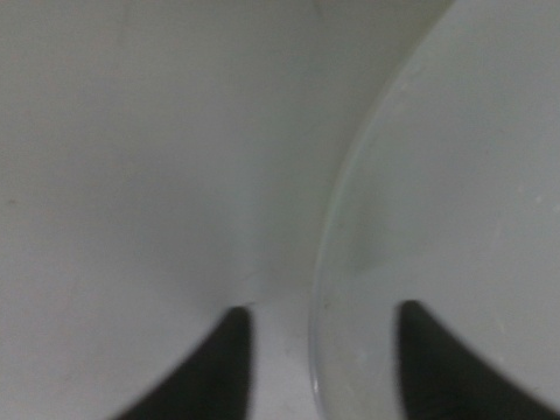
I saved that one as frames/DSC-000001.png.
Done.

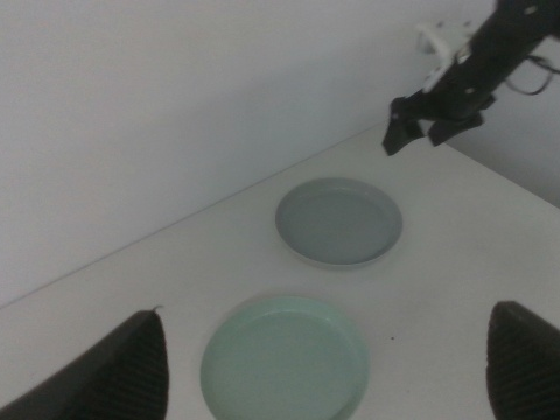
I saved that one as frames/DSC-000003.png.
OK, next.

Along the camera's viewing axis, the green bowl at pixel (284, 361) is 61 cm out.
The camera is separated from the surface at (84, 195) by 67 cm.
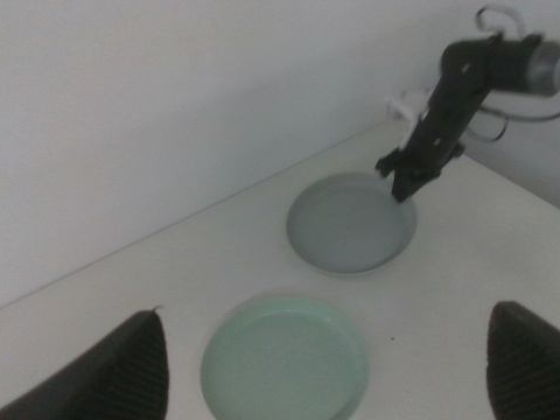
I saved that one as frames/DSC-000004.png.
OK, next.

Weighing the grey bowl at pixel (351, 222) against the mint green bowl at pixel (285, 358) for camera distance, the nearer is the mint green bowl.
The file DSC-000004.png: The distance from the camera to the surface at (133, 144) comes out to 67 cm.
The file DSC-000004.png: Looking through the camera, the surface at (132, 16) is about 58 cm away.
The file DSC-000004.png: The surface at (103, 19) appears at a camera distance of 56 cm.
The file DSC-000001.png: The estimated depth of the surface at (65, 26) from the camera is 10 cm.
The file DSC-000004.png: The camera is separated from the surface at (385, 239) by 74 cm.
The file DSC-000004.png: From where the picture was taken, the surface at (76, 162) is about 64 cm away.
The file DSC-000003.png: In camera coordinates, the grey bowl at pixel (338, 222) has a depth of 77 cm.
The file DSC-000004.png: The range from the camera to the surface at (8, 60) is 53 cm.
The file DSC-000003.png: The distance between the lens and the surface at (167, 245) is 76 cm.
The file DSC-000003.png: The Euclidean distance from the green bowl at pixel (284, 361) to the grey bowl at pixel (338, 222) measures 24 cm.
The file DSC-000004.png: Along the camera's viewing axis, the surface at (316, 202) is 80 cm out.
